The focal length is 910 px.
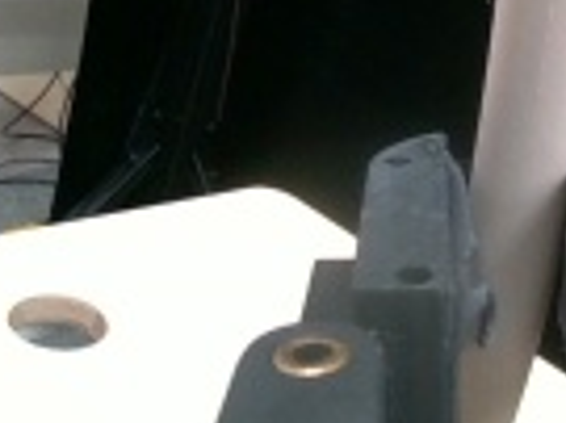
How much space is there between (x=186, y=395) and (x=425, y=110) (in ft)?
3.301

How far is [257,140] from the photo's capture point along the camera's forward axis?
5.349 ft

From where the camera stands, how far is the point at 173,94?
4.987ft

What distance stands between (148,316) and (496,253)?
0.442m

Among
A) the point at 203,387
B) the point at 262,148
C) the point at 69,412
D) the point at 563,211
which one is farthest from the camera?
the point at 262,148

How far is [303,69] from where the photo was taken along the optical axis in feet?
5.054

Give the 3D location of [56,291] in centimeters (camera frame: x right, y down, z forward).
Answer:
(-12.0, 4.2, 52.0)

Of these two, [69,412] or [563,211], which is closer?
[563,211]

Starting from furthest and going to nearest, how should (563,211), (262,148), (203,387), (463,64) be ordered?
(262,148) → (463,64) → (203,387) → (563,211)

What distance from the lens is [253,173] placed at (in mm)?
1650

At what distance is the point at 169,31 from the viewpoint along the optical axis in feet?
4.839

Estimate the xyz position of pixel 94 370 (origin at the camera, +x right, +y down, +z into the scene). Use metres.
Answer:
(-0.090, 0.077, 0.468)

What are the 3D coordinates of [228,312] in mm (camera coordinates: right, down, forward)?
(-29, 58, 543)

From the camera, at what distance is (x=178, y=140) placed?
154.8cm

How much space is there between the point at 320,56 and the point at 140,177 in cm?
36.5

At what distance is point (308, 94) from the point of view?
5.060ft

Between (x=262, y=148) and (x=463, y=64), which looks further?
(x=262, y=148)

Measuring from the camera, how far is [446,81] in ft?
4.497

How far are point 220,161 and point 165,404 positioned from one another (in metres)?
1.198

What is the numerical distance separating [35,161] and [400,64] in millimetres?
912

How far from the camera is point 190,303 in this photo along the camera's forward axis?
542 millimetres

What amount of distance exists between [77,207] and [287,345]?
151.6cm
